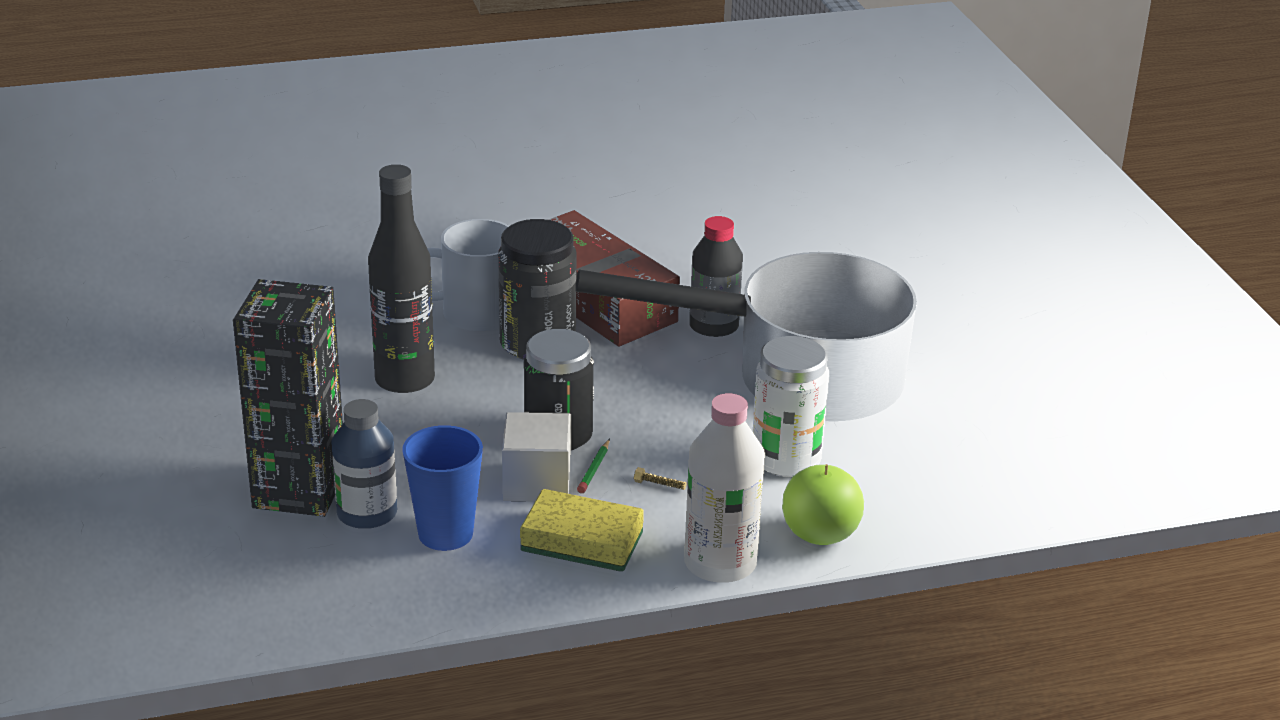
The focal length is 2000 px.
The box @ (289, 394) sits 1.7 m from the camera.
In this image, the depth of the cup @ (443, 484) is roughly 1.7 m.
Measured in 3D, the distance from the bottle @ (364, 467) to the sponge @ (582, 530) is 0.2 m.
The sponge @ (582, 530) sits 1.8 m from the camera.
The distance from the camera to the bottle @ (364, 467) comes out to 1.8 m.
